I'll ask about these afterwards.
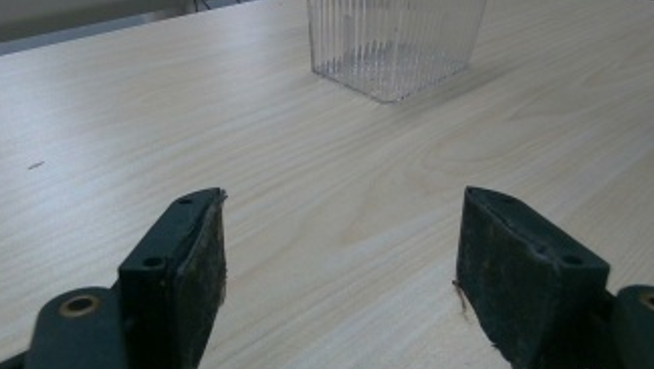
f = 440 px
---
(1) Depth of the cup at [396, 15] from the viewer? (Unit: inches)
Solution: 10.0 inches
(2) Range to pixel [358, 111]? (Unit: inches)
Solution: 11.4 inches
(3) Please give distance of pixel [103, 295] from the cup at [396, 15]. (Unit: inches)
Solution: 9.1 inches
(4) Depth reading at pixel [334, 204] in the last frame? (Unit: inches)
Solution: 8.5 inches
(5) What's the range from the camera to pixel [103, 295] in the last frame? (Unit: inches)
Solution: 2.7 inches
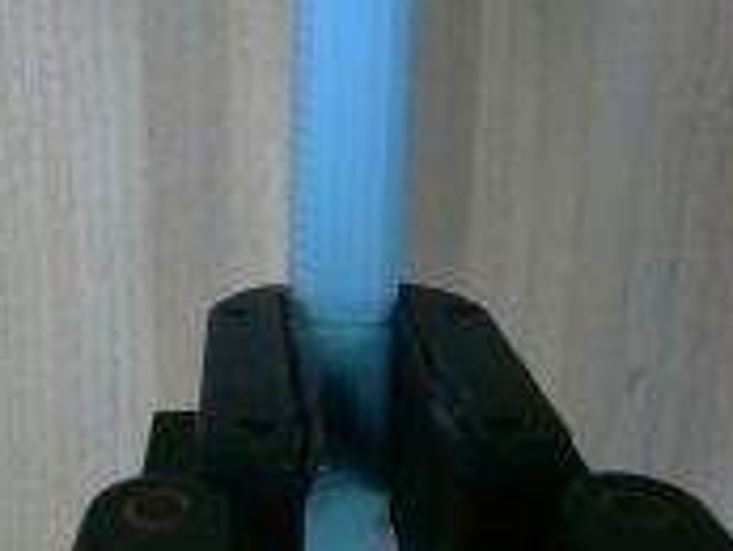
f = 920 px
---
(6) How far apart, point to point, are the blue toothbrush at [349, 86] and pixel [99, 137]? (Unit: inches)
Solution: 2.6 inches
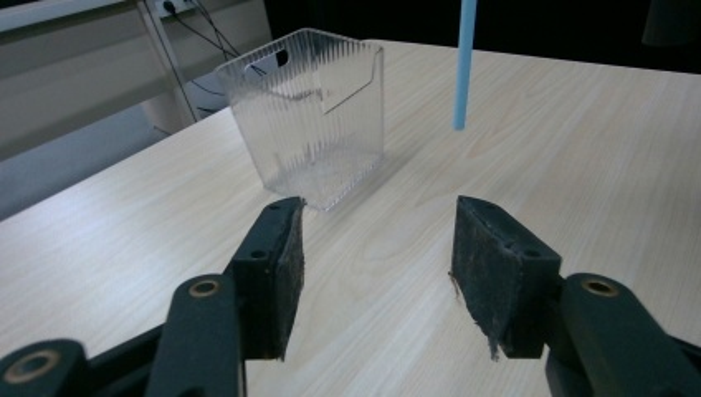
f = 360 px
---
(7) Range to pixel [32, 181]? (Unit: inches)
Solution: 64.9 inches
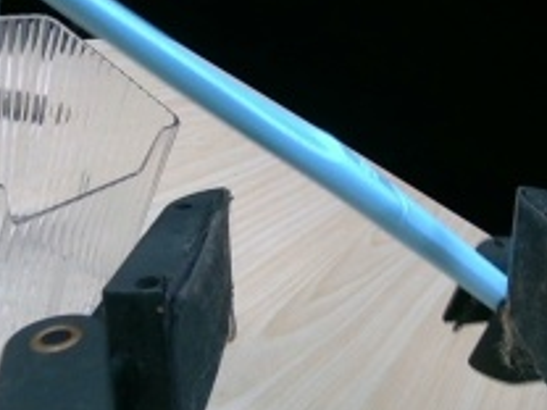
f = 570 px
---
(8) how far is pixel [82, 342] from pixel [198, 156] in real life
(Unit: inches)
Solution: 15.3 inches
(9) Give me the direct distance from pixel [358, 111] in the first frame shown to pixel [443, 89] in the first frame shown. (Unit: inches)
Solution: 2.8 inches
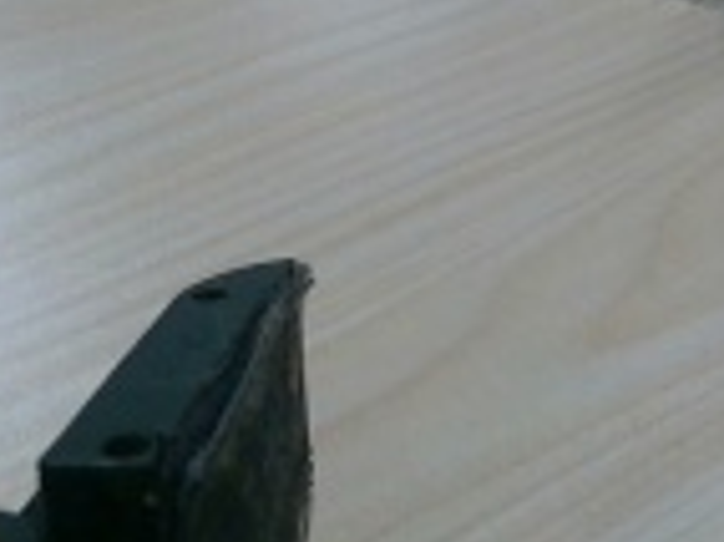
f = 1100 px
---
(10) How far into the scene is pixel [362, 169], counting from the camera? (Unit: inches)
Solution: 9.2 inches
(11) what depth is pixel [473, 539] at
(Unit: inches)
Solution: 6.2 inches
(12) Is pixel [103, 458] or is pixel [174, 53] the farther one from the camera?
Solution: pixel [174, 53]
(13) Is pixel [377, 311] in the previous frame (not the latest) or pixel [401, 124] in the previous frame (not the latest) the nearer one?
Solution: pixel [377, 311] in the previous frame (not the latest)
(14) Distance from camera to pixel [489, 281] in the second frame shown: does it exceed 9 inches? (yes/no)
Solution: no
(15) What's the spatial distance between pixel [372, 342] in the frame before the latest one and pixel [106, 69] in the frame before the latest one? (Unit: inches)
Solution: 8.5 inches
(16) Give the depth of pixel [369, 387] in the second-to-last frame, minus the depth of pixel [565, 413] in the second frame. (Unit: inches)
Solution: 6.4 inches
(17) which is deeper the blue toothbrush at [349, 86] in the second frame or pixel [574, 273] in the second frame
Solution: pixel [574, 273] in the second frame
